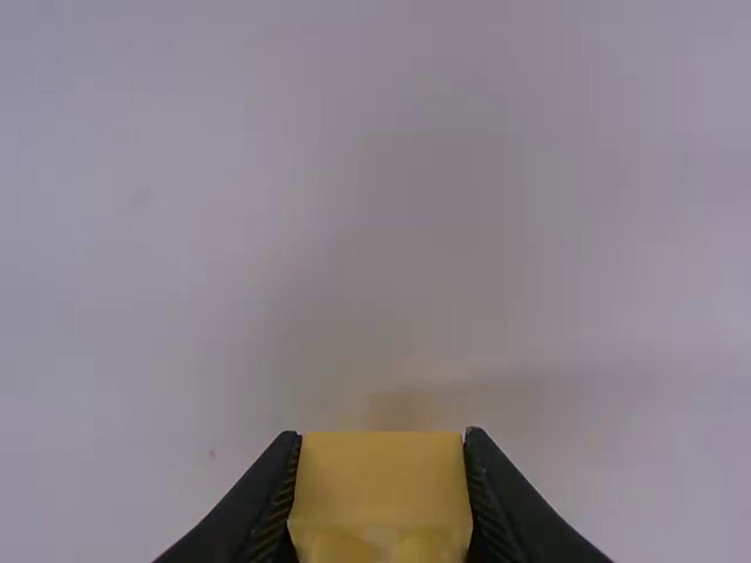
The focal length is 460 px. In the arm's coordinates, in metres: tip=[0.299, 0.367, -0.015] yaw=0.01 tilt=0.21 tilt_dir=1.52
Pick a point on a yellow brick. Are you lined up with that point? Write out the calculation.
Yellow brick: at (379, 480)
Going straight down, the gripper lands at: (380, 455)
Offset right in the picture ≈ 0.000 m
Offset up in the picture ≈ 0.003 m
Picture right, in the arm's axes = (cos(yaw), sin(yaw)) = (cos(0.01), sin(0.01)) = (1.000, 0.010)
Picture up, in the arm's axes = (-sin(yaw), cos(yaw)) = (-0.010, 1.000)
Move = offset right · picture right + offset up · picture up = 0.000 · (1.000, 0.010) + 0.003 · (-0.010, 1.000) = (0.000, 0.003) m
New position = tip + move = (0.299, 0.367) + (0.000, 0.003) = (0.299, 0.370) m
Length of the move = √(0.000² + 0.003²) = 0.003 m
Lined up (within 0.02 m)? 0.003 < 0.02, so yes
